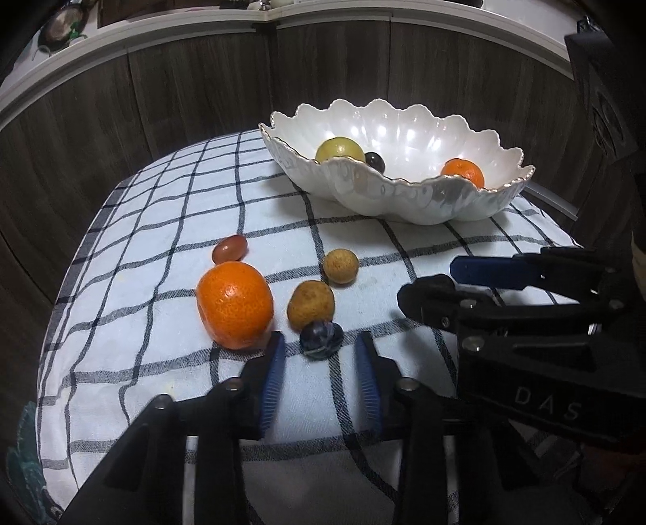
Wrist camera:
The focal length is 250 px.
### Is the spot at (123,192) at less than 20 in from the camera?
Yes.

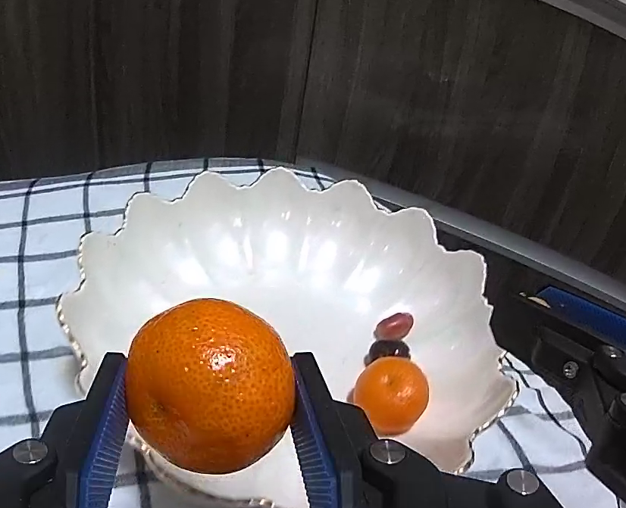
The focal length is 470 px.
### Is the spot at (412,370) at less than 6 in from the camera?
No.

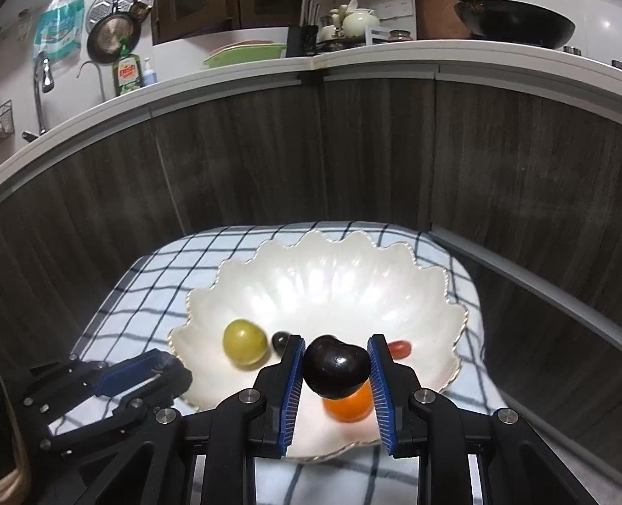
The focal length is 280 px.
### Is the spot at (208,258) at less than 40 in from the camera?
Yes.

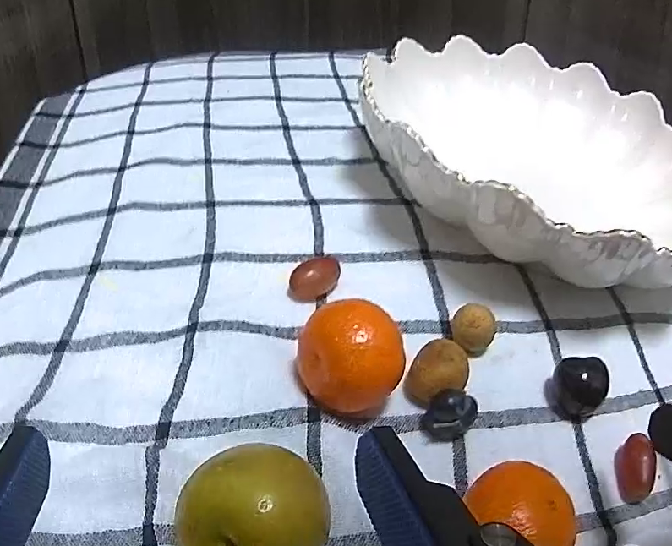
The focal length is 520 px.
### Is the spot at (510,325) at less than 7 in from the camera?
No.

